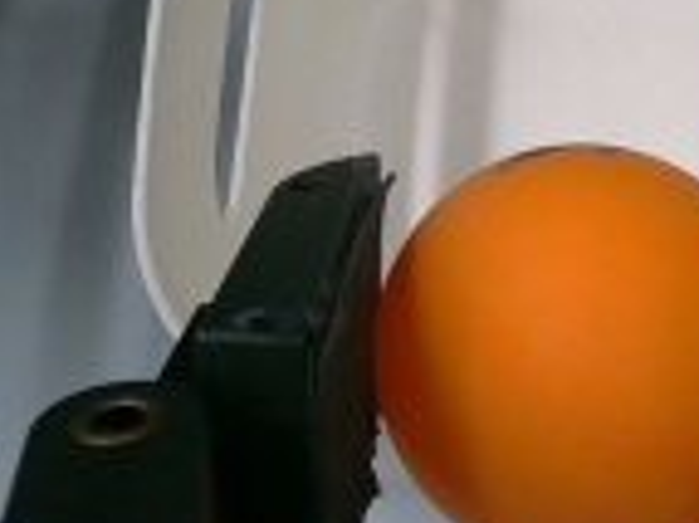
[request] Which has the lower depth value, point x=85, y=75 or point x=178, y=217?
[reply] point x=178, y=217
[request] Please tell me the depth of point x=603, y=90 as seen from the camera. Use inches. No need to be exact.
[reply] approx. 13 in
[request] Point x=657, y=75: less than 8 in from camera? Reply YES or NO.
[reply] NO
